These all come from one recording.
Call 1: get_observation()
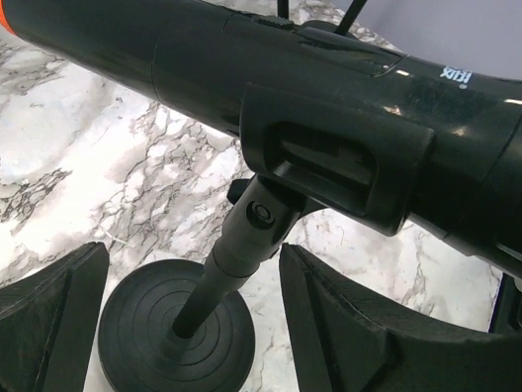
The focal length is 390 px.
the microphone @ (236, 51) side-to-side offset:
1.4 centimetres to the right.
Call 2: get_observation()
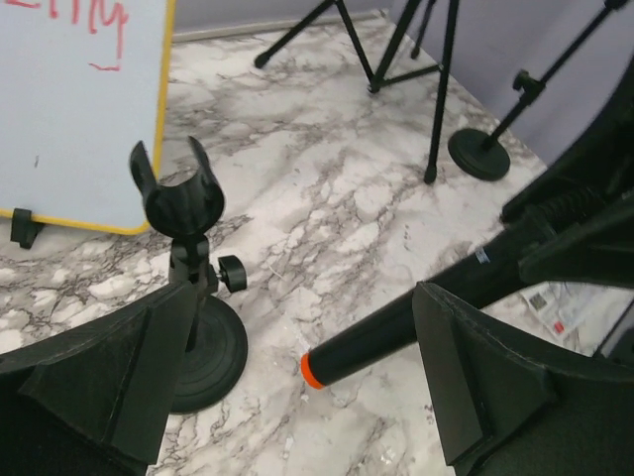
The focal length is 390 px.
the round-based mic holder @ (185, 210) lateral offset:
6.3 centimetres to the left.
